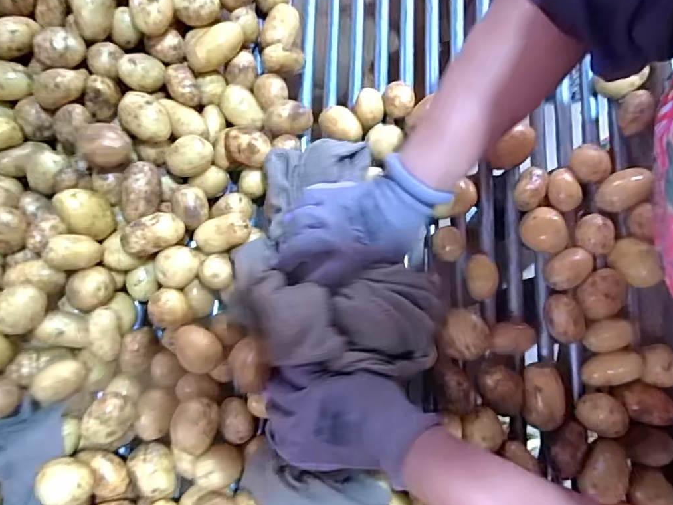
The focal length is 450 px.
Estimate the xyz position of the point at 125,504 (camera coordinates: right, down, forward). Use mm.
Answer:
(-184, 220, 384)

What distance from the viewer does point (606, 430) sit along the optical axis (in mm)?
398

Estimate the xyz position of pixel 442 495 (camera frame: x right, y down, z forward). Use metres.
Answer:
(0.074, 0.171, 0.316)

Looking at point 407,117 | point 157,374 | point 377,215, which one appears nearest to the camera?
point 377,215

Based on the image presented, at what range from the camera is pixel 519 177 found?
1.528 feet

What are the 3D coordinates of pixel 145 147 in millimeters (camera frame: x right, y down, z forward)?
(-186, -102, 434)

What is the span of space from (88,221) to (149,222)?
5.6cm

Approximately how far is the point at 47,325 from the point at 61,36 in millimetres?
266

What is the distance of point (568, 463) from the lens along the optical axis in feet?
1.324

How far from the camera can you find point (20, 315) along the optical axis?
1.221ft

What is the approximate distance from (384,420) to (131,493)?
0.844ft

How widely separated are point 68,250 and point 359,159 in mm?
273

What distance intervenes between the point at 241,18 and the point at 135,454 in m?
0.443

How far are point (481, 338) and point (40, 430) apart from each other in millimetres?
400

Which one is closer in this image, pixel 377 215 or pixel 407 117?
pixel 377 215

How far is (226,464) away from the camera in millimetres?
400

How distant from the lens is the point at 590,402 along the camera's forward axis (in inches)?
15.75

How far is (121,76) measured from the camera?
1.422 ft

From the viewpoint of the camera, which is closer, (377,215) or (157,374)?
(377,215)

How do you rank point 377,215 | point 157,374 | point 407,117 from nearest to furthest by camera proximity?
point 377,215, point 157,374, point 407,117

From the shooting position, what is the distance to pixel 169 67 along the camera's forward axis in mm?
448

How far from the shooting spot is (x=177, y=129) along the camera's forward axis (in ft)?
1.435

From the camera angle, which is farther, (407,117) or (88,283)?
(407,117)
